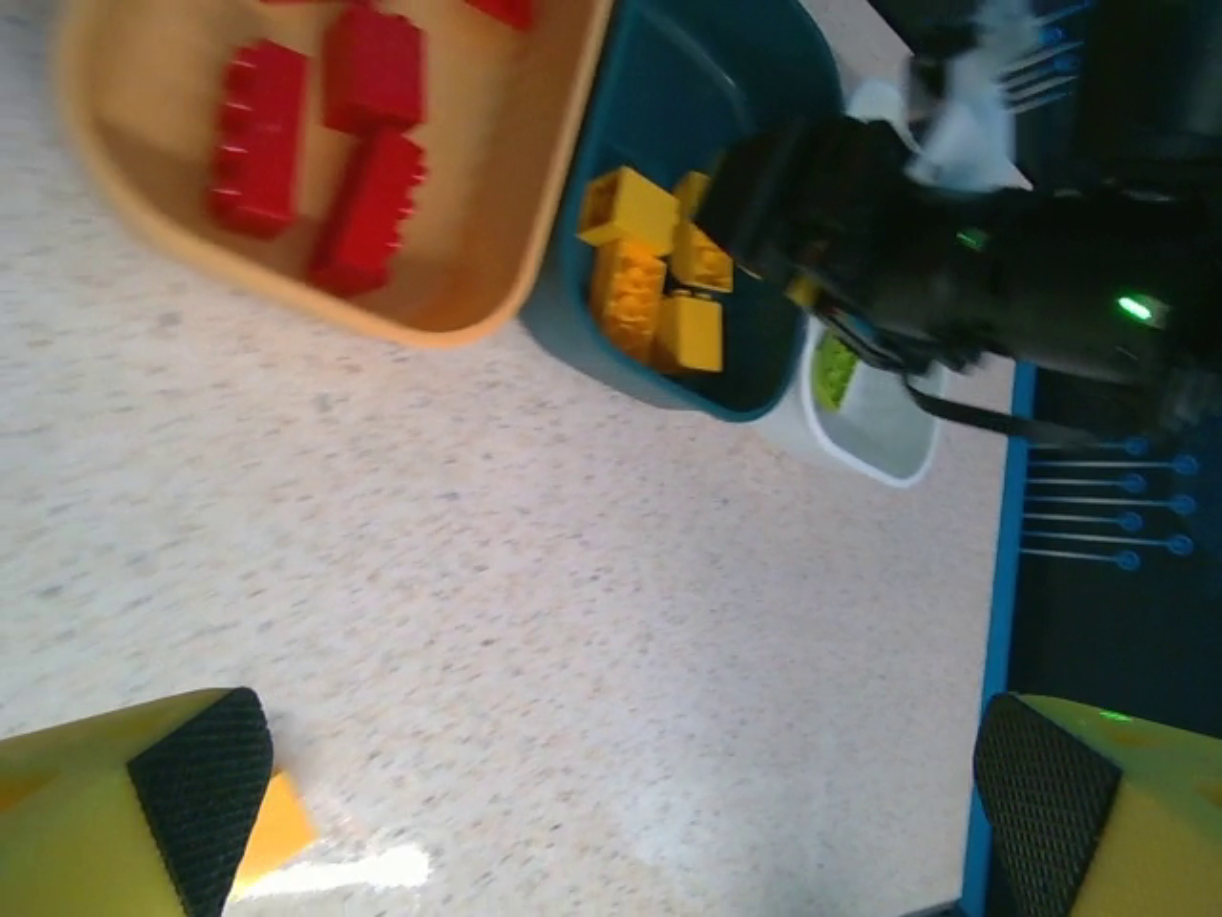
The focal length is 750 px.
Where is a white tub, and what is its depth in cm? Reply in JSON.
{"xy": [883, 444], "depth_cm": 52.4}
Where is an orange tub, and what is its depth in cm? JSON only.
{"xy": [487, 249], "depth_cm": 32.6}
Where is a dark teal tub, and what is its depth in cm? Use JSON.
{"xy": [659, 96], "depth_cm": 43.1}
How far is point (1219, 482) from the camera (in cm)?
64.9
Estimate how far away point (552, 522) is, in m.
0.386
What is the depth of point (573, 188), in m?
0.312
